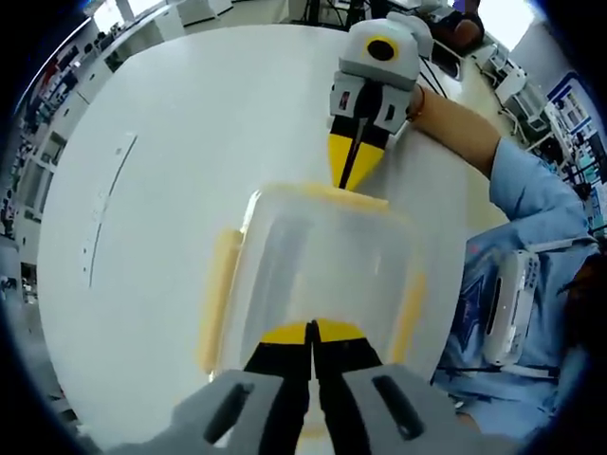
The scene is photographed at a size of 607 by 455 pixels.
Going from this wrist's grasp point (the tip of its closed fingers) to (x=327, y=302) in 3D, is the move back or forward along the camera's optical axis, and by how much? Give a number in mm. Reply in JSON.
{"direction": "forward", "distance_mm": 74}

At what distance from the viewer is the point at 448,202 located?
0.23 m

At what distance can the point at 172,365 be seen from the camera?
6.66 inches

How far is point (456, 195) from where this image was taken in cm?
23.2

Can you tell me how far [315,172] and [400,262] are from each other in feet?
0.47

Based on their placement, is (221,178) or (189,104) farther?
(189,104)

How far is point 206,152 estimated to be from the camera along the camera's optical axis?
9.13 inches

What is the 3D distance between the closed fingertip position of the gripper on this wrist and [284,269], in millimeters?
84

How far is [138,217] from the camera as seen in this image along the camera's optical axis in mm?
210

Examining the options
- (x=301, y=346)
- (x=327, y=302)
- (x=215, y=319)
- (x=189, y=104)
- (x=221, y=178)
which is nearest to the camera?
(x=301, y=346)

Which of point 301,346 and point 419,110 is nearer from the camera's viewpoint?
point 301,346

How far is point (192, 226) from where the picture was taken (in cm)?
21.1

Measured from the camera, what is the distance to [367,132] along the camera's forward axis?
0.514 ft

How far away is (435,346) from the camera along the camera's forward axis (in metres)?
0.19

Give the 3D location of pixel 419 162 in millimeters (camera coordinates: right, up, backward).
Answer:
(156, 89, -239)

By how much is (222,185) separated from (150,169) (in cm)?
14.3

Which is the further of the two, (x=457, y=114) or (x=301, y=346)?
(x=457, y=114)

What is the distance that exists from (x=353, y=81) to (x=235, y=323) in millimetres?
279

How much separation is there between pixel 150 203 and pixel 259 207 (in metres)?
0.17

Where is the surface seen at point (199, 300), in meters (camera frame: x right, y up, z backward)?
(-0.123, -0.085, -0.193)

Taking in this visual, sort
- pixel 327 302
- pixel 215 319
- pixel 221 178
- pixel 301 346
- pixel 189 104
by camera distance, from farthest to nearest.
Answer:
pixel 189 104 > pixel 221 178 > pixel 327 302 > pixel 215 319 > pixel 301 346

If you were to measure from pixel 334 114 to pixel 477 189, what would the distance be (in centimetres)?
28.8

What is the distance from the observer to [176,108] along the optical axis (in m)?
0.25

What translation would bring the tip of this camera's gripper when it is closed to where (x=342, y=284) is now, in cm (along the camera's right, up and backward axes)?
(3.9, -1.1, -7.9)

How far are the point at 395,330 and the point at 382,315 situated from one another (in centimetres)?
2.7

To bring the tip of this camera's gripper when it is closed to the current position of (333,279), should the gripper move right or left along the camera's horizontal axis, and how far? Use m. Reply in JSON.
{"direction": "right", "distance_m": 0.029}

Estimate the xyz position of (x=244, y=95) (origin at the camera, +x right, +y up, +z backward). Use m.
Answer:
(-0.101, 0.208, -0.256)
